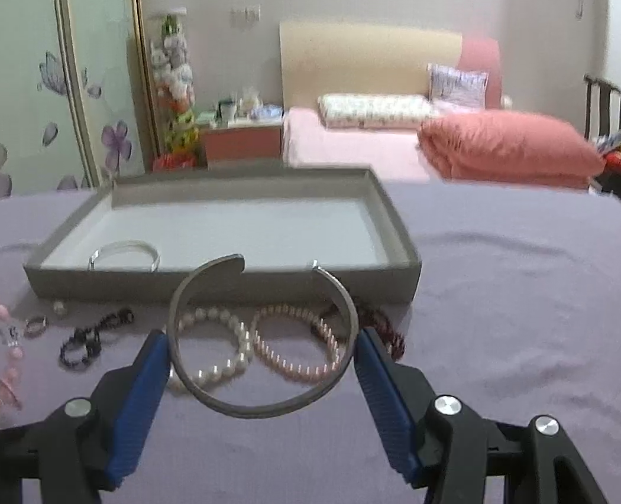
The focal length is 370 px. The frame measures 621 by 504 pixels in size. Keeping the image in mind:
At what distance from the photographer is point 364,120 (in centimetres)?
175.2

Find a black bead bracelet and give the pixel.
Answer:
(94, 339)

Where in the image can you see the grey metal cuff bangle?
[258, 334]

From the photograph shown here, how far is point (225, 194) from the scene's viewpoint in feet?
1.37

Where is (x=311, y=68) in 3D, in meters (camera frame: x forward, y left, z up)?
(1.978, -0.030, 1.094)

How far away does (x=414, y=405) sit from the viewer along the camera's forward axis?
0.265 ft

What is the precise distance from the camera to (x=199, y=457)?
0.16 m

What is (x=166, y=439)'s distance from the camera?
16.8 centimetres

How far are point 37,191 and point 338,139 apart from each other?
132.1cm

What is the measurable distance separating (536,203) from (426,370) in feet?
1.14

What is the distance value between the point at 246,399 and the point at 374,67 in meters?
2.19

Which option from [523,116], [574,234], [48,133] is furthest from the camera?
[523,116]

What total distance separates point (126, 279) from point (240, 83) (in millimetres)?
2133

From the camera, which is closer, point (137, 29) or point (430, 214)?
point (430, 214)

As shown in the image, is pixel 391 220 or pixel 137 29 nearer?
pixel 391 220

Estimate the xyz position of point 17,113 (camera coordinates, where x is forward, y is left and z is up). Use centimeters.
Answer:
(89.5, 100.9, 49.3)

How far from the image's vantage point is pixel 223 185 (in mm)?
418

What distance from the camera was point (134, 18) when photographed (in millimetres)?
1691

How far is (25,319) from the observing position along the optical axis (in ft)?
0.76
